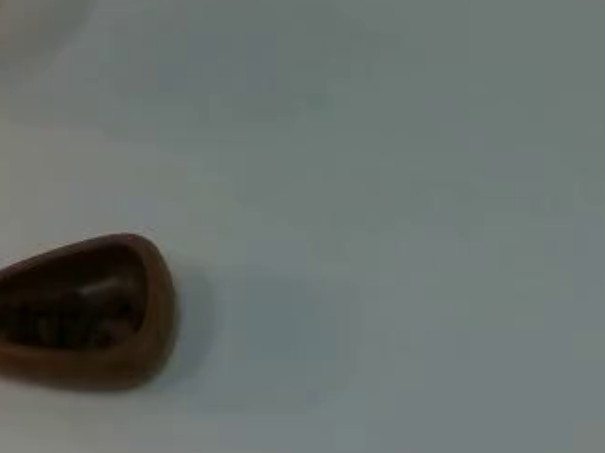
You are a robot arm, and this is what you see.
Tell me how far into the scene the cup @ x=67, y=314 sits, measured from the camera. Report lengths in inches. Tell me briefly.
Looking through the camera, the cup @ x=67, y=314 is about 20.0 in away.

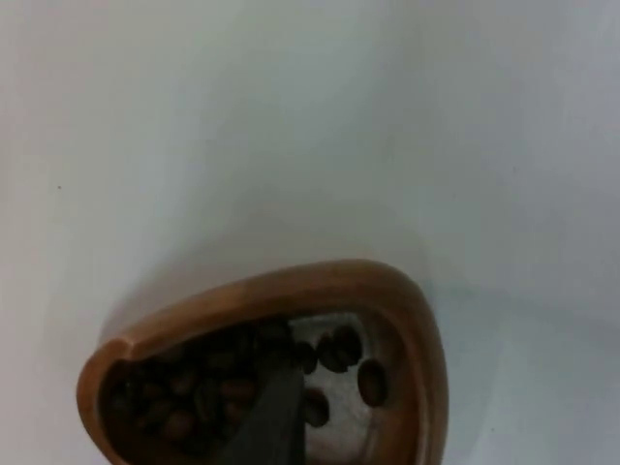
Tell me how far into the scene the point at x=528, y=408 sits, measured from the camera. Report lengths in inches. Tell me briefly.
Looking through the camera, the point at x=528, y=408 is about 6.7 in away.

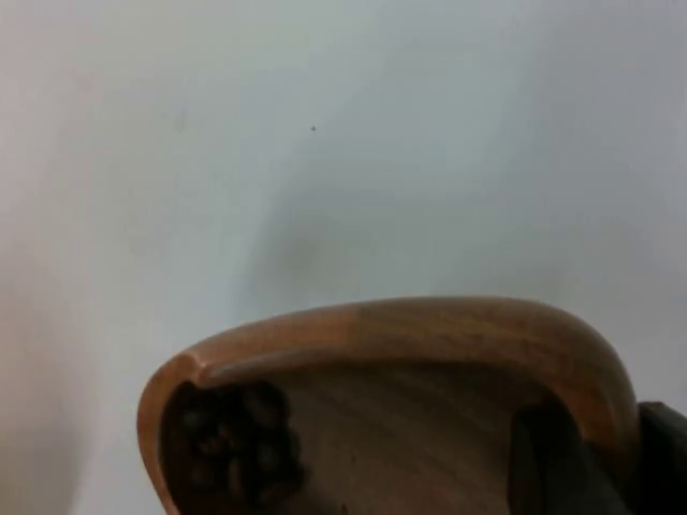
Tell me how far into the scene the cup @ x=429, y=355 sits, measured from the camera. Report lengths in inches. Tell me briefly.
Looking through the camera, the cup @ x=429, y=355 is about 4.2 in away.

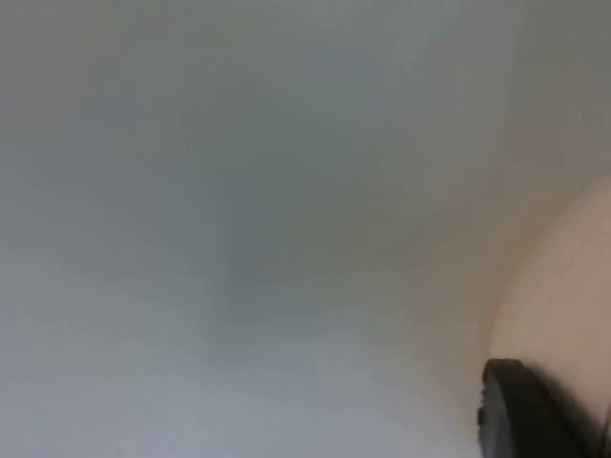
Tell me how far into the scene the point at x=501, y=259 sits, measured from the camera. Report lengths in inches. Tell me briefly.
Looking through the camera, the point at x=501, y=259 is about 6.6 in away.

